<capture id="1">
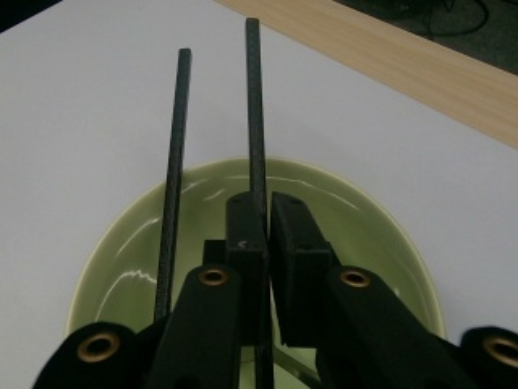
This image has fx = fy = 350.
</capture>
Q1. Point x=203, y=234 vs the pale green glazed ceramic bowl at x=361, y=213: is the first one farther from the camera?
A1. Yep.

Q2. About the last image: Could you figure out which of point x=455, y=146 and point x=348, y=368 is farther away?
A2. Point x=455, y=146.

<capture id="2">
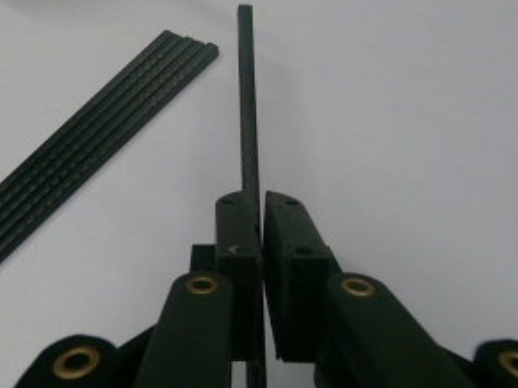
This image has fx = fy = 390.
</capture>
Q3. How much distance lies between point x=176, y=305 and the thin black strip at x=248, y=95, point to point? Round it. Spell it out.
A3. Eight centimetres.

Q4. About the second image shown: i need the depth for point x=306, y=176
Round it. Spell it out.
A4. Sixteen centimetres.

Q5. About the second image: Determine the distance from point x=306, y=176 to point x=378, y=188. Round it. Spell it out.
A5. Three centimetres.

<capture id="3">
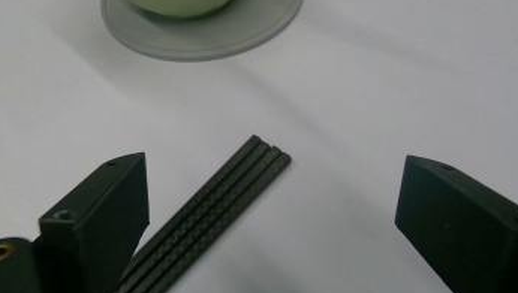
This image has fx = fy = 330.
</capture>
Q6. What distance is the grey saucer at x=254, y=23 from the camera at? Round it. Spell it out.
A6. Twenty-three centimetres.

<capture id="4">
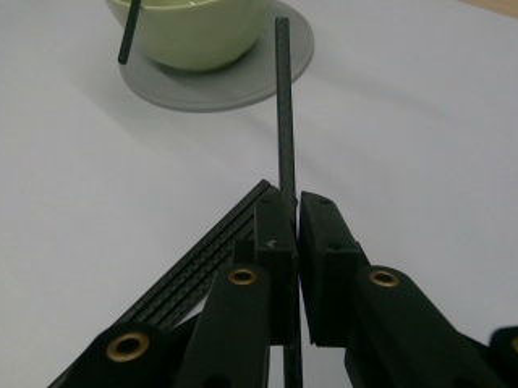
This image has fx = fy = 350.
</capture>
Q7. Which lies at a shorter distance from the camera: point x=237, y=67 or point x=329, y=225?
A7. Point x=329, y=225.

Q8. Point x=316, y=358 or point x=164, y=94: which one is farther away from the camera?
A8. Point x=164, y=94.

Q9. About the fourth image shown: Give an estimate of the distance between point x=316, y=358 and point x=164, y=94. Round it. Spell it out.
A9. Twenty centimetres.

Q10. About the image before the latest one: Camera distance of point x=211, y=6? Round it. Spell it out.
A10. Twenty-two centimetres.

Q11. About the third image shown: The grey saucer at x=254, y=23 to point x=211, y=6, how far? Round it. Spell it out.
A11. Three centimetres.

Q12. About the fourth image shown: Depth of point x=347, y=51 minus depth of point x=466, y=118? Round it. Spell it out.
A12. Five centimetres.

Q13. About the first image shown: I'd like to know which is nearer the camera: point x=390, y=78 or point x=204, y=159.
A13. Point x=204, y=159.

